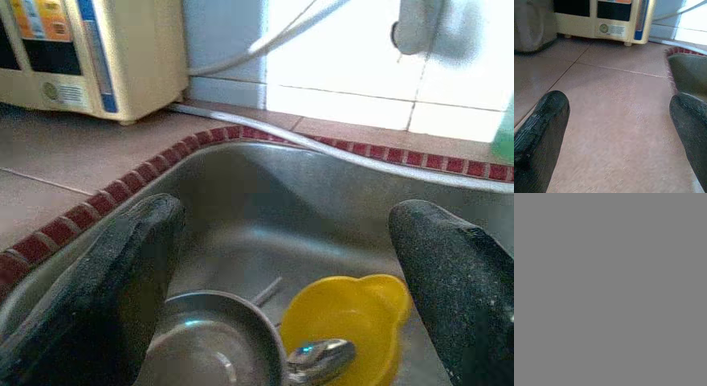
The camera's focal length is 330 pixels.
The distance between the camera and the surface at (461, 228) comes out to 7.4cm.
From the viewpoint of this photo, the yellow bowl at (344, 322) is 28.8cm away.
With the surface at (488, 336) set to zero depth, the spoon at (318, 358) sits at 20.5cm.
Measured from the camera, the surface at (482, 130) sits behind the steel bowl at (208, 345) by 6.3cm.
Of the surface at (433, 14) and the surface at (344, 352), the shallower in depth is the surface at (344, 352).
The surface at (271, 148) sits 38.1cm from the camera.
